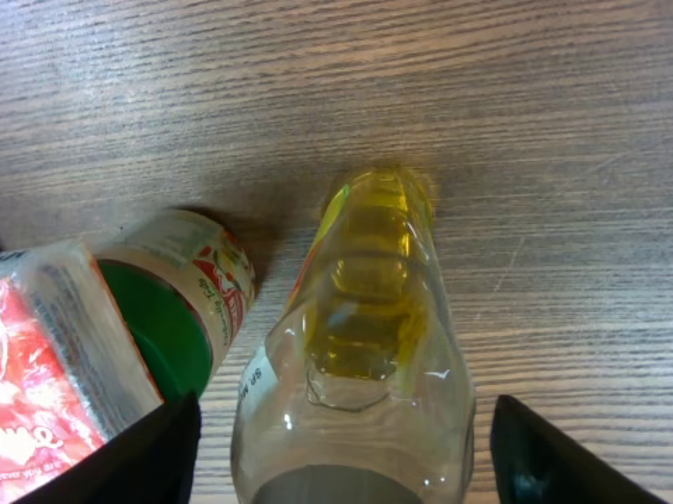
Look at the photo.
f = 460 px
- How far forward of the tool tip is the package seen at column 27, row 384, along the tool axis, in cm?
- 0.9 centimeters from the fingertips.
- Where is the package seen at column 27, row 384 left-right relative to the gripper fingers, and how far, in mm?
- Around 73 millimeters left.
